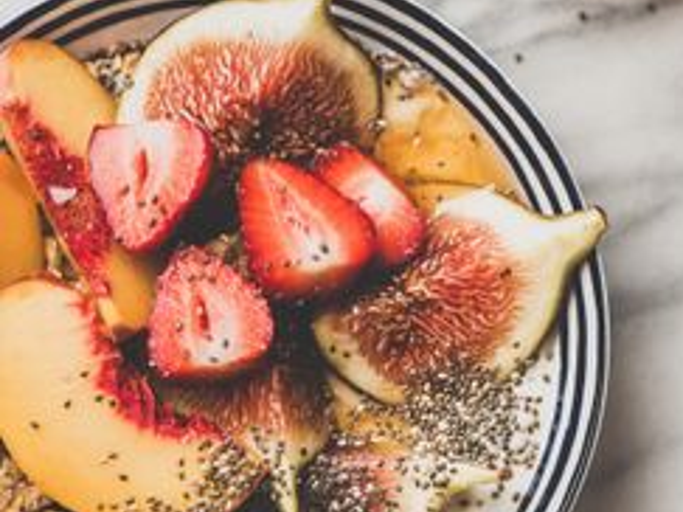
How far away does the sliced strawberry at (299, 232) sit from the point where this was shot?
51.3 cm
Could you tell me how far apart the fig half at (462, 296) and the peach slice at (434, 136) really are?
3.4 cm
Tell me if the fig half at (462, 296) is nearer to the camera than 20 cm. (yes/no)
no
